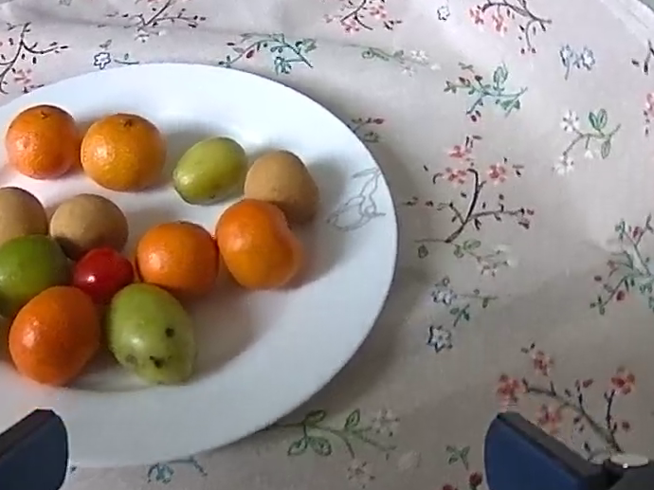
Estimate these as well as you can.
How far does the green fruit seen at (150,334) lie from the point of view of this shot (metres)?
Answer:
0.219
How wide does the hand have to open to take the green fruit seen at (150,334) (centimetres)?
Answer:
2.9
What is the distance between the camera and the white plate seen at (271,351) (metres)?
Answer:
0.237
